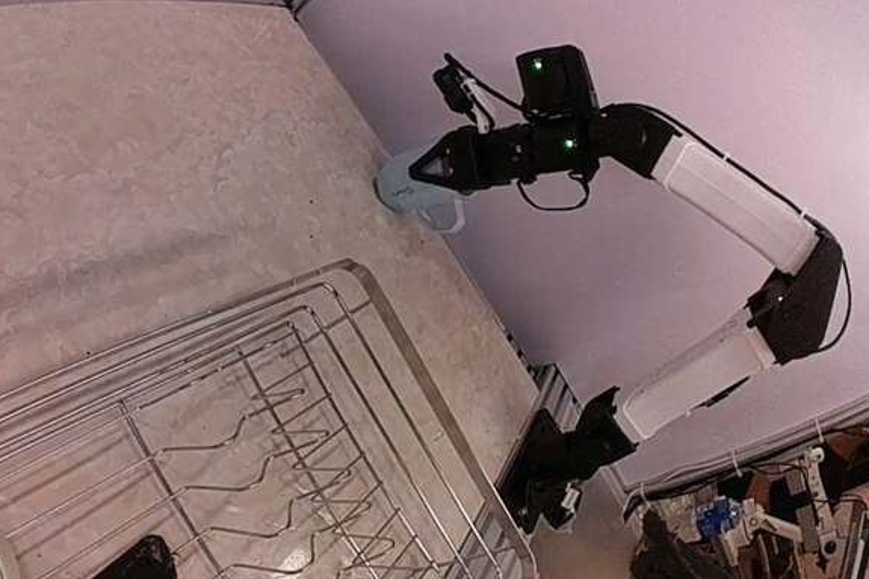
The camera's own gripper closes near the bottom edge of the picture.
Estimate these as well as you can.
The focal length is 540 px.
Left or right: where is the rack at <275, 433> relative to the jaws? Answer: Left
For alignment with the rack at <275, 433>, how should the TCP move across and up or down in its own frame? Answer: Left 9.7 cm, down 19.1 cm
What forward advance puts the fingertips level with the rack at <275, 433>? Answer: 26.6 cm
